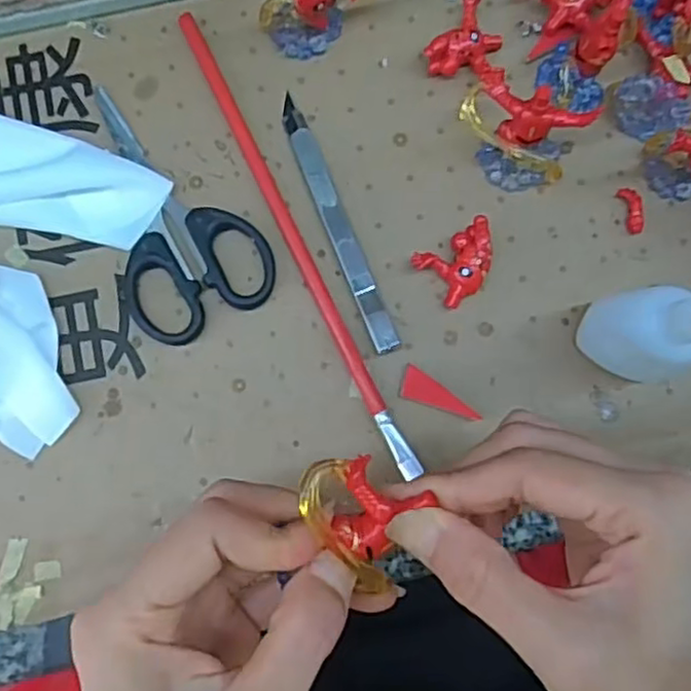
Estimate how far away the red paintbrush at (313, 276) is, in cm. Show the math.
Edge pixels: (184, 14), (413, 477)
True size across the line of sight ≈ 23.9 cm
Apparent size = √((413 - 184)² + (477 - 14)²) = 517 px
Focal length ≈ 710 px
Depth = focal length × true size / apparent size = 710 × 23.9 / 517 = 32.8 cm
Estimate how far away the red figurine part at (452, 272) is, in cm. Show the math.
Edge pixels: (411, 266), (488, 219)
True size across the line of sight ≈ 4.2 cm
Apparent size = √((488 - 411)² + (266 - 219)²) = 90 px
Depth = focal length × true size / apparent size = 710 × 4.2 / 90 = 33.1 cm
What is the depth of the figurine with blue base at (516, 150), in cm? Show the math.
Edge pixels: (467, 93), (553, 183)
True size across the line of sight ≈ 5.7 cm
Apparent size = √((553 - 467)² + (183 - 93)²) = 124 px
Depth = focal length × true size / apparent size = 710 × 5.7 / 124 = 32.6 cm
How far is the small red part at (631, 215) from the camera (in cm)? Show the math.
Edge pixels: (624, 187), (640, 233)
True size across the line of sight ≈ 2.3 cm
Apparent size = √((640 - 624)² + (233 - 187)²) = 49 px
Depth = focal length × true size / apparent size = 710 × 2.3 / 49 = 33.3 cm
